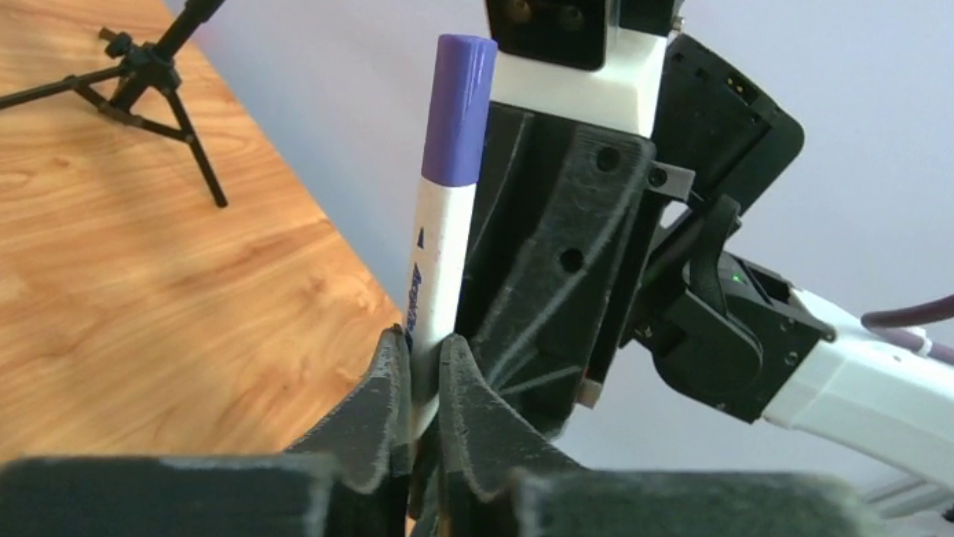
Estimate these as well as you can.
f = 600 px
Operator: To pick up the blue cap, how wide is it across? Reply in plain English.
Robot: roughly 1.2 cm
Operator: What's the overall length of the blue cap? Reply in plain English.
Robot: Roughly 3.0 cm.
